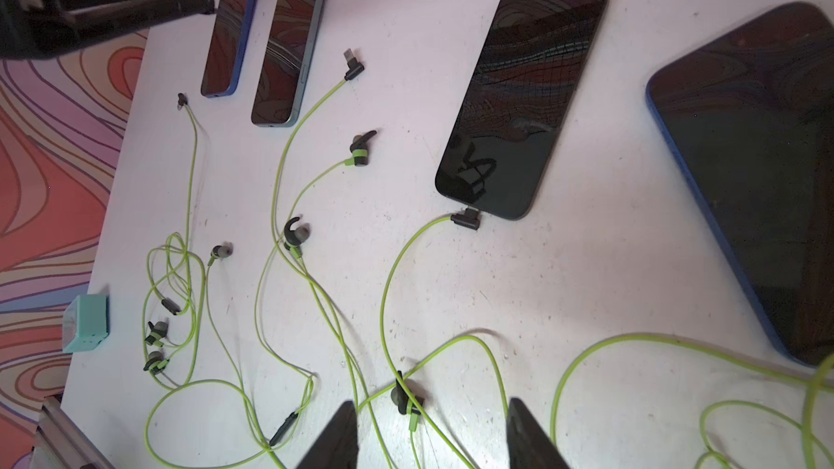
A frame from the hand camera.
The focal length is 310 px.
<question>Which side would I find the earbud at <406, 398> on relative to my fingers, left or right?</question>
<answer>left</answer>
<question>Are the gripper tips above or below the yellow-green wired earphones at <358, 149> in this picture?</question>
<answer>Below.</answer>
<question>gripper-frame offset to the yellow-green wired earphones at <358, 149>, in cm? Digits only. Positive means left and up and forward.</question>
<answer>(7, 3, 21)</answer>
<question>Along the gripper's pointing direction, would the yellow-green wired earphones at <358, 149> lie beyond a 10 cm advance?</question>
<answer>Yes.</answer>
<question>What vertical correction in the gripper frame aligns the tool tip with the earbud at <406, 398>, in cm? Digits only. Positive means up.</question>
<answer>-10</answer>
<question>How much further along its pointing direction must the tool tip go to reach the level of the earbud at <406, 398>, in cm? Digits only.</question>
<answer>8</answer>
